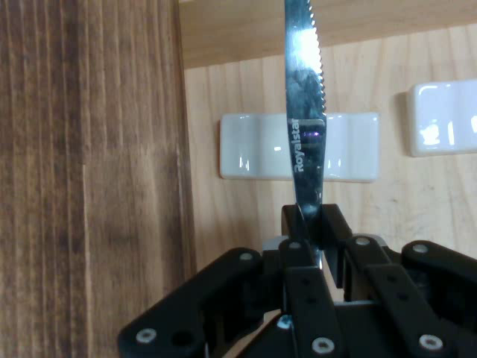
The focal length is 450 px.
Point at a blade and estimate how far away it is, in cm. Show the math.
Location: (304, 112)
Edges: (286, 113), (324, 111)
Size in the image = √((324 − 286)² + (113 − 111)²) = 38 px
True size ≈ 1.5 cm
Distance from the camera = focal length × true size ÷ size in the image = 450 × 1.5 ÷ 38 = 17.8 cm
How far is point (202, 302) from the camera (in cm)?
12.0
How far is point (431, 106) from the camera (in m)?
0.280
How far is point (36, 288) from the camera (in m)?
0.217
